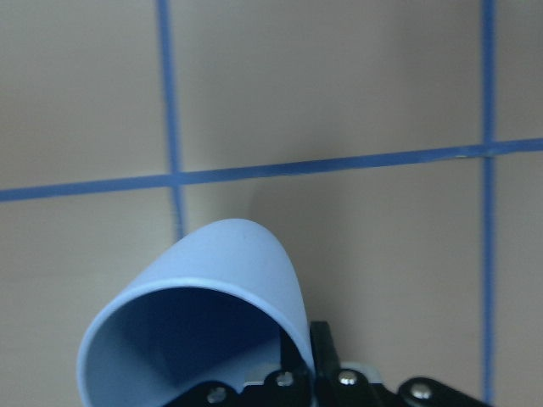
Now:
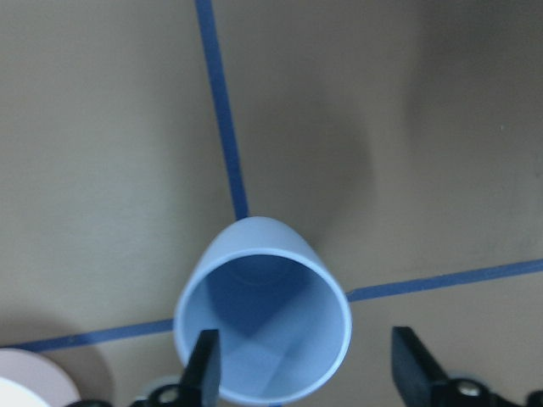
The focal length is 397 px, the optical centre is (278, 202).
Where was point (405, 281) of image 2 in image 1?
out of view
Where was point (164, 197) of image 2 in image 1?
[401, 325]
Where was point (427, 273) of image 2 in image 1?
out of view
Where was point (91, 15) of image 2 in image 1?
[374, 187]
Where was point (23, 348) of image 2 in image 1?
out of view
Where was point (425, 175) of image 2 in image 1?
out of view
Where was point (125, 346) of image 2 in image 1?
out of view
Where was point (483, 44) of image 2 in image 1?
out of view
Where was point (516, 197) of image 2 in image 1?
out of view
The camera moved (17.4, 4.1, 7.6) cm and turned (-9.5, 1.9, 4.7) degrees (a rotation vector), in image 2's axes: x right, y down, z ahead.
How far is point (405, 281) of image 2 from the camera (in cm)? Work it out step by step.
In image 1: out of view, so can't triangulate
Depth ~ 29.2 cm
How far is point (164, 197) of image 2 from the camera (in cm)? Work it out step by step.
In image 1: (401, 325)
Lens distortion: small
Without the rotation = (401, 325) rotated by (9.5, -1.9, -4.7) degrees = (389, 246)
Shift in x = 389 - 164 = 225 px
Pixels from centre = 389 - 278 = 111 px
Depth = (focal length * move right - pixels from centre * move ahead) / shift = (397 * 17.4 - 111 * 7.6) / 225 = (6907.8 - 843.6) / 225 = 6064.2 / 225 = 27.0 cm
